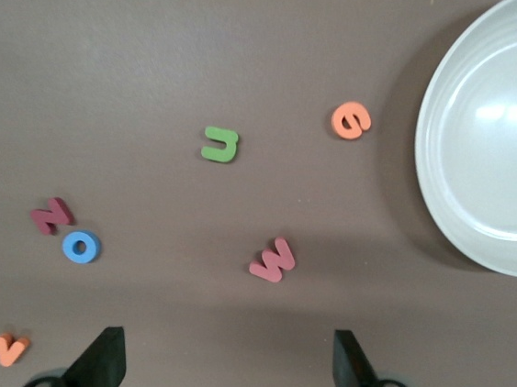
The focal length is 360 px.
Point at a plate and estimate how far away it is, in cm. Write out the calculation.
Location: (480, 140)
Edges: (481, 16), (481, 264)
Size in the image = 264 - 16 = 248 px
Physical size ≈ 16.8 cm
Distance = focal length * physical size / size in the image = 360 * 16.8 / 248 = 24.4 cm
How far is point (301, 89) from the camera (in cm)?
25.8
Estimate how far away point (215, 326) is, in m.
0.29
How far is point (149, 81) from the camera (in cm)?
25.7
